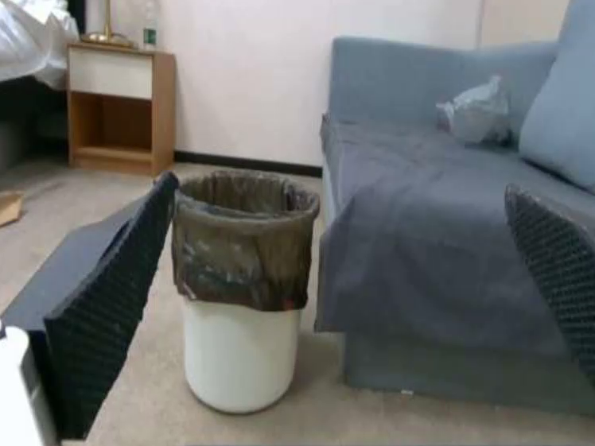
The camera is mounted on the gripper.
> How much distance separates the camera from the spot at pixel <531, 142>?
approximately 1.03 meters
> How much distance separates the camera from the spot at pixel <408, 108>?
approximately 1.83 meters
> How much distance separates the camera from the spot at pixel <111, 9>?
approximately 1.90 meters
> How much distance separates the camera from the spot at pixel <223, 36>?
approximately 1.93 meters
